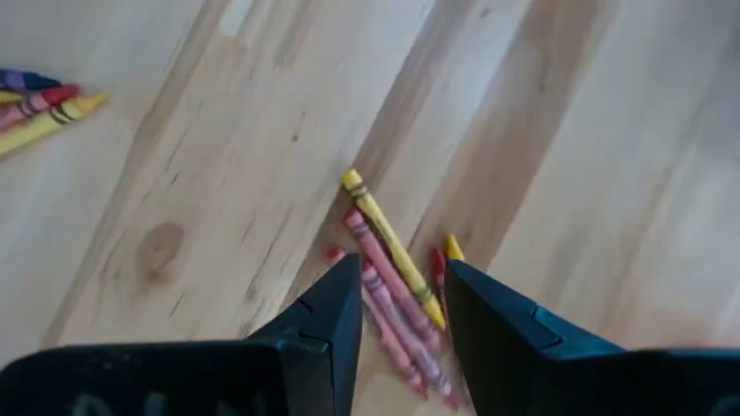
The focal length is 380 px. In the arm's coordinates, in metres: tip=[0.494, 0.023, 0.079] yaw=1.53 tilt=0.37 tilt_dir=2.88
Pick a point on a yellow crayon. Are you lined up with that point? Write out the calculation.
Yellow crayon: pixel (353, 184)
Where the gripper would land: (383, 246)
Gap right in the picture ≈ -0.015 m
Gap up in the picture ≈ 0.030 m
Picture right, in the arm's axes = (cos(yaw), sin(yaw)) = (cos(1.53), sin(1.53)) = (0.041, 0.999)
Picture up, in the arm's axes = (-sin(yaw), cos(yaw)) = (-0.999, 0.041)
Move = gap right × picture right + gap up × picture up = -0.015 × (0.041, 0.999) + 0.030 × (-0.999, 0.041) = (-0.031, -0.014) m
Goal = tip + move = (0.494, 0.023) + (-0.031, -0.014) = (0.463, 0.009) m
Length of the move = √((-0.031)² + (-0.014)²) = 0.034 m
Lined up (within 0.02 m)? 0.034 ≥ 0.02, so no
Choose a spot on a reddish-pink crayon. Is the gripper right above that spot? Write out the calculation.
Reddish-pink crayon: pixel (355, 223)
Where the gripper would land: (383, 246)
Gap right in the picture ≈ -0.014 m
Gap up in the picture ≈ 0.011 m
Picture right, in the arm's axes = (cos(yaw), sin(yaw)) = (cos(1.53), sin(1.53)) = (0.041, 0.999)
Picture up, in the arm's axes = (-sin(yaw), cos(yaw)) = (-0.999, 0.041)
Move = gap right × picture right + gap up × picture up = -0.014 × (0.041, 0.999) + 0.011 × (-0.999, 0.041) = (-0.012, -0.014) m
Goal = tip + move = (0.494, 0.023) + (-0.012, -0.014) = (0.482, 0.009) m
Length of the move = √((-0.012)² + (-0.014)²) = 0.018 m
Lined up (within 0.02 m)? 0.018 < 0.02, so yes
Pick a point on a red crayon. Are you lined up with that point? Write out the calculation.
Red crayon: pixel (47, 98)
Where the gripper would land: (383, 246)
Gap right in the picture ≈ -0.155 m
Gap up in the picture ≈ 0.069 m
Picture right, in the arm's axes = (cos(yaw), sin(yaw)) = (cos(1.53), sin(1.53)) = (0.041, 0.999)
Picture up, in the arm's axes = (-sin(yaw), cos(yaw)) = (-0.999, 0.041)
Move = gap right × picture right + gap up × picture up = -0.155 × (0.041, 0.999) + 0.069 × (-0.999, 0.041) = (-0.075, -0.152) m
Goal = tip + move = (0.494, 0.023) + (-0.075, -0.152) = (0.419, -0.129) m
Length of the move = √((-0.075)² + (-0.152)²) = 0.169 m
Lined up (within 0.02 m)? 0.169 ≥ 0.02, so no
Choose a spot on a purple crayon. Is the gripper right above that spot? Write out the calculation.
Purple crayon: pixel (19, 81)
Where the gripper would land: (383, 246)
Gap right in the picture ≈ -0.165 m
Gap up in the picture ≈ 0.075 m
Picture right, in the arm's axes = (cos(yaw), sin(yaw)) = (cos(1.53), sin(1.53)) = (0.041, 0.999)
Picture up, in the arm's axes = (-sin(yaw), cos(yaw)) = (-0.999, 0.041)
Move = gap right × picture right + gap up × picture up = -0.165 × (0.041, 0.999) + 0.075 × (-0.999, 0.041) = (-0.082, -0.162) m
Goal = tip + move = (0.494, 0.023) + (-0.082, -0.162) = (0.412, -0.139) m
Length of the move = √((-0.082)² + (-0.162)²) = 0.182 m
Lined up (within 0.02 m)? 0.182 ≥ 0.02, so no
